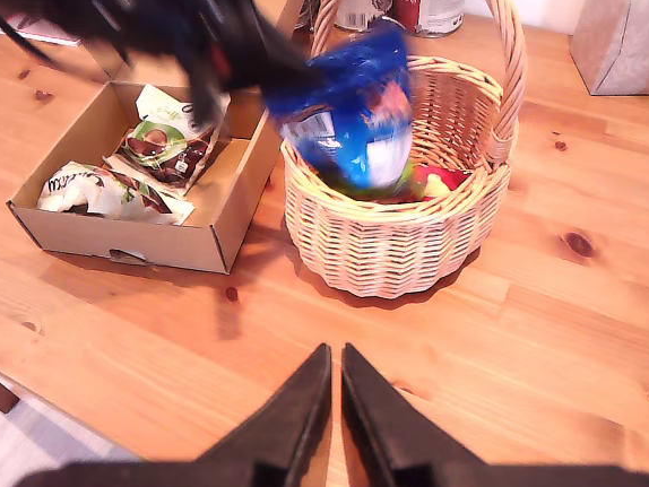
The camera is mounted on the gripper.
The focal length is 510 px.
depth order the surface at (588, 383) vs the surface at (481, 99) - farther	The surface at (481, 99).
estimated depth of the surface at (440, 362)	16.3 inches.
est. distance the surface at (440, 362) to the surface at (481, 99)	9.4 inches.
the surface at (243, 235) distance to camera	20.0 inches.
depth reading for the surface at (96, 325)	17.8 inches.
distance between the surface at (588, 383) and the surface at (486, 459)	4.1 inches.
